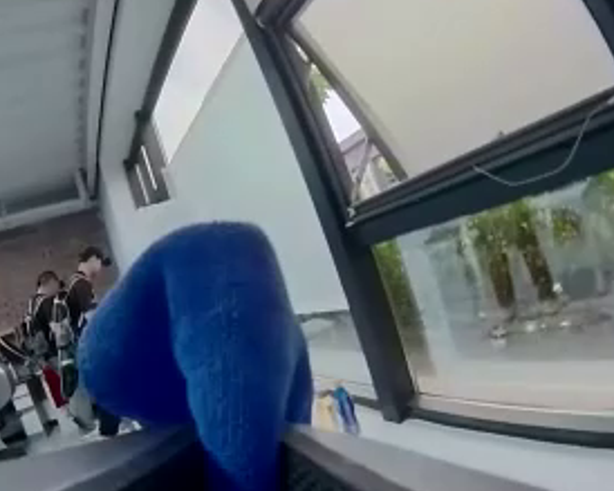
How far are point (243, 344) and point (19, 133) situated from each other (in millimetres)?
3318

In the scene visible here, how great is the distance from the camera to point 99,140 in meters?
2.594

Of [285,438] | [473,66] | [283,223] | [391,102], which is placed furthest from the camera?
[283,223]

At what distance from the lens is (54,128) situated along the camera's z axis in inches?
93.24

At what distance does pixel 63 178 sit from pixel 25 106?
141.0 centimetres

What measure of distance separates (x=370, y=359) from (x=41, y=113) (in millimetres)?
2924

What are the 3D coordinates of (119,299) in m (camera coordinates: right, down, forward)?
(-0.057, 0.017, 0.093)

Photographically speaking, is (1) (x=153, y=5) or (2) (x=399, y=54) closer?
(2) (x=399, y=54)

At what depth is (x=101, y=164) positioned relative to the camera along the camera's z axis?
2.902 metres

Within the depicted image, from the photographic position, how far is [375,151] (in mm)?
1226

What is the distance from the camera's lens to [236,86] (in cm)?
144.1

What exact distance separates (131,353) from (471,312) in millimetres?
1097

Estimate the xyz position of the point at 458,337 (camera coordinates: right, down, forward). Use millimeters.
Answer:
(500, 294, 1068)

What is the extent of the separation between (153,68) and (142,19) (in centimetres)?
46.0

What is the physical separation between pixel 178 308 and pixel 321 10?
1.307 meters

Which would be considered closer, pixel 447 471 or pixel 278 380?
pixel 447 471

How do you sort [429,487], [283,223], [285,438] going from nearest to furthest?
[429,487]
[285,438]
[283,223]

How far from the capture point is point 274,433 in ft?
0.279

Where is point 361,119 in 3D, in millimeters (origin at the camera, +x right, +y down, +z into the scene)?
(204, -448, 1188)

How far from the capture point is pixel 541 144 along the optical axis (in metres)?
0.610

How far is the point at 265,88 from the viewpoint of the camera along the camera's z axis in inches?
51.42

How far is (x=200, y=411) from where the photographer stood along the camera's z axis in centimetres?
8.2

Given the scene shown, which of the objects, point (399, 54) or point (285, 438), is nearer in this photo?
point (285, 438)
